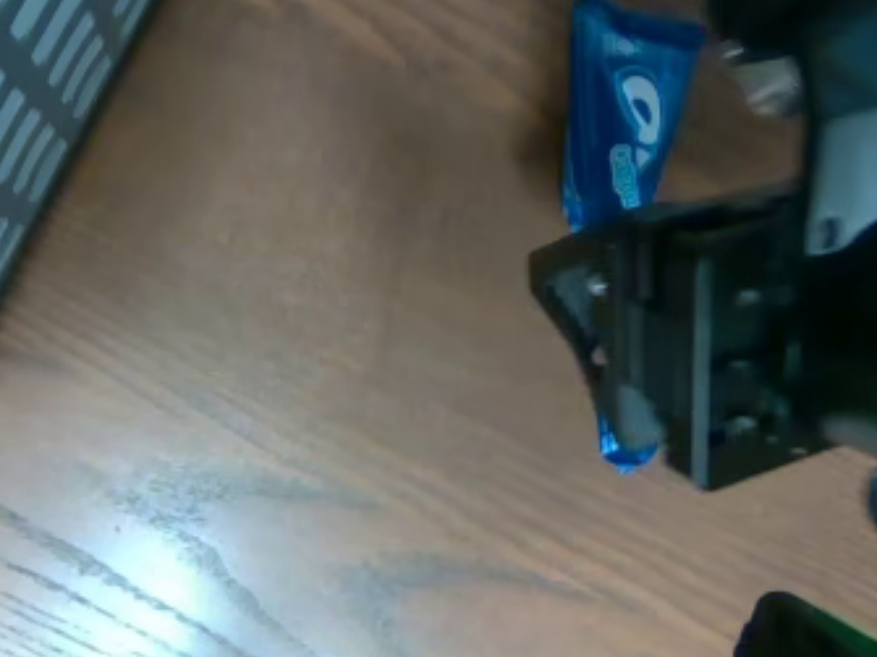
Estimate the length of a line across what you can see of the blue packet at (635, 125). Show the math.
Actual size ≈ 4.1 cm
Edges: (571, 107), (674, 137)
Size in the image = √((674 - 571)² + (137 - 107)²) = 107 px
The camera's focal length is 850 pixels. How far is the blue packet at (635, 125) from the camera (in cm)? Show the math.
Distance = focal length × actual size / size in the image = 850 × 4.1 / 107 = 32.6 cm
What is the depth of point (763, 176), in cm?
37.7
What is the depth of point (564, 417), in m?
0.369
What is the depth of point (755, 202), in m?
0.209
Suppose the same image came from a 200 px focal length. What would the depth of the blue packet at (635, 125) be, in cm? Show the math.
Distance = focal length × actual size / size in the image = 200 × 4.1 / 107 = 7.7 cm
